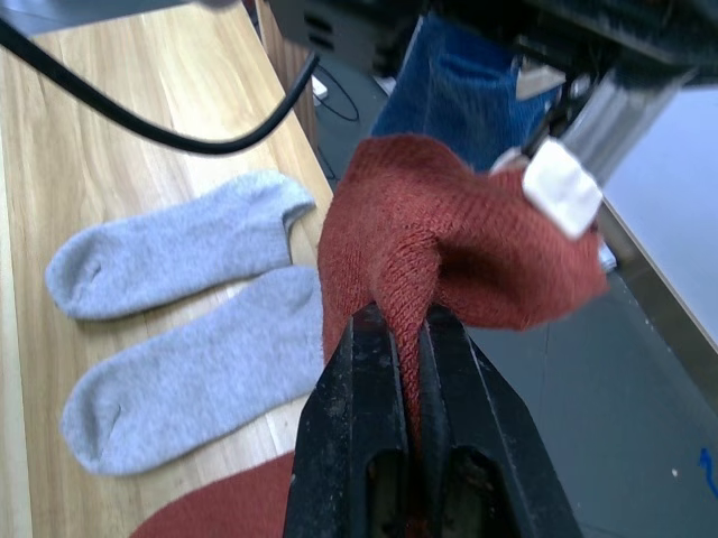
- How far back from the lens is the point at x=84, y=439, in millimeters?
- I'd say 249 millimeters.
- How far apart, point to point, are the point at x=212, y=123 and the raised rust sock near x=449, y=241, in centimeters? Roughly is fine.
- Around 35 centimeters, point to point.
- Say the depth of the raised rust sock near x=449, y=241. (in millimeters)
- The depth is 85 millimeters.
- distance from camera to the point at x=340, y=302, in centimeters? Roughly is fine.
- That's 11 centimeters.
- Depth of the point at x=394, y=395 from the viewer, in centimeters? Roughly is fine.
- About 6 centimeters from the camera.
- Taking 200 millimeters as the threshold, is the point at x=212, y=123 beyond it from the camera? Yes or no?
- yes
